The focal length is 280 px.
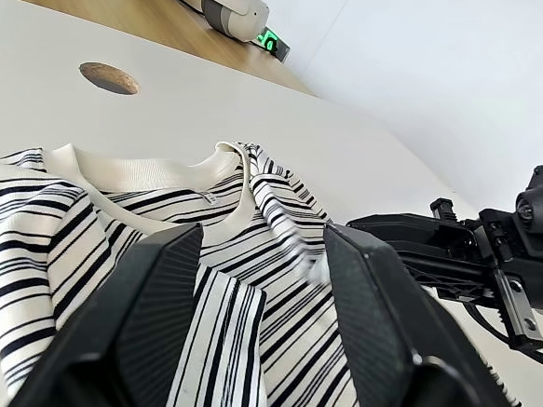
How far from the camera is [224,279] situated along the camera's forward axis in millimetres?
165

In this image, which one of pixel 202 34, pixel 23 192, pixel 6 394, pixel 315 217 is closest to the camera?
pixel 6 394

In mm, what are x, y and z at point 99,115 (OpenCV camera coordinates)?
(-133, -67, 222)

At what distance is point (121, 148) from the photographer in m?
0.210

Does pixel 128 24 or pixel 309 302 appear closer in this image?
pixel 309 302

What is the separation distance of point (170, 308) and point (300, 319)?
5.10 inches

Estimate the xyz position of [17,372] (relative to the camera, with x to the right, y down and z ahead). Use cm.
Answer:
(-8.7, 5.7, 9.2)

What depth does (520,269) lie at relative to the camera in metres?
0.154

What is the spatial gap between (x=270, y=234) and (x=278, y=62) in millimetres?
642

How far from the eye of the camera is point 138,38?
36.4cm

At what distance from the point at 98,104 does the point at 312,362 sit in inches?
9.80

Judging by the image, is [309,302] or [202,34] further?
[202,34]

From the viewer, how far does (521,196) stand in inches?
6.10

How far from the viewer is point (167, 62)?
357 millimetres

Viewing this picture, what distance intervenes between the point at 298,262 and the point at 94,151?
0.164 meters

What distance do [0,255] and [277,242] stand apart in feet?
0.522

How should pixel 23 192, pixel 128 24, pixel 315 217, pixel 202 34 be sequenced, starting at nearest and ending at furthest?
pixel 23 192 < pixel 315 217 < pixel 128 24 < pixel 202 34

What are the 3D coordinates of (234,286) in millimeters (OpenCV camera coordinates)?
(-22, 49, 165)

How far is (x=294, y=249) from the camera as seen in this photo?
8.64 inches

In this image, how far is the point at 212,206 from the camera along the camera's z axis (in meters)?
0.212

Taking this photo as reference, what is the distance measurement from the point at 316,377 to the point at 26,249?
157mm

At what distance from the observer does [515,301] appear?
14.6cm

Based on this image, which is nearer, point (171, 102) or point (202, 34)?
point (171, 102)
